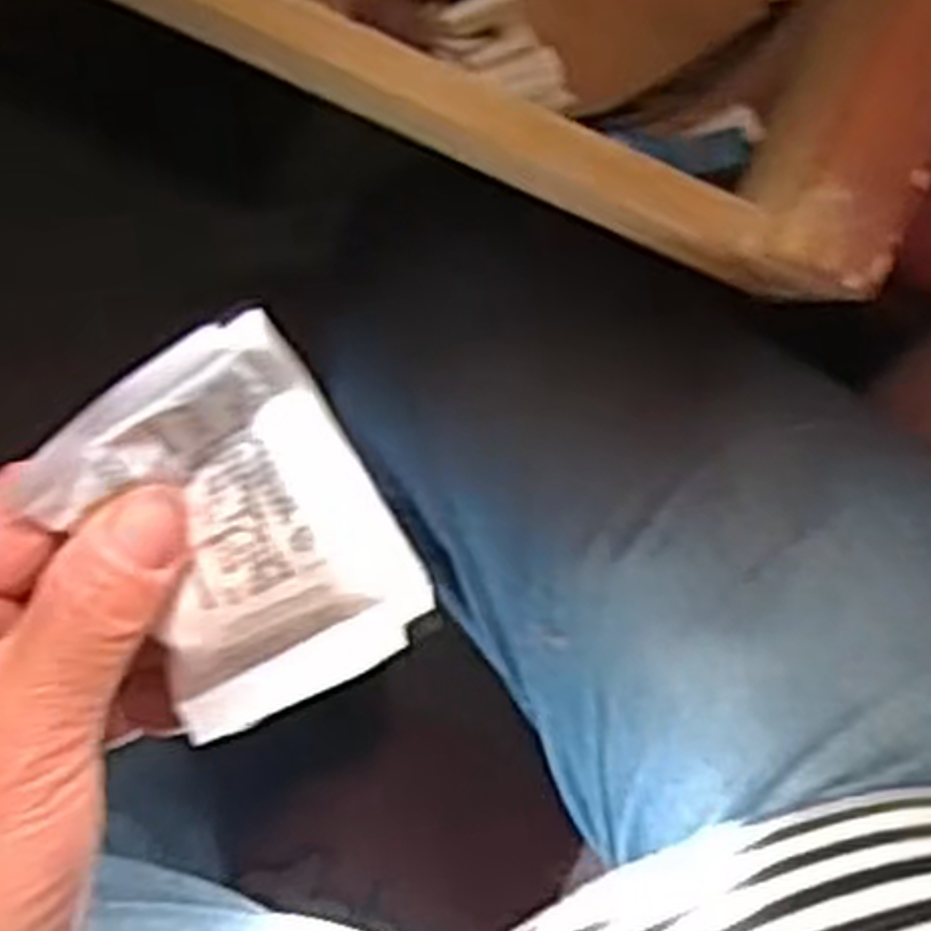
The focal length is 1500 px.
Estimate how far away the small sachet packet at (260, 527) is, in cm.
29.0
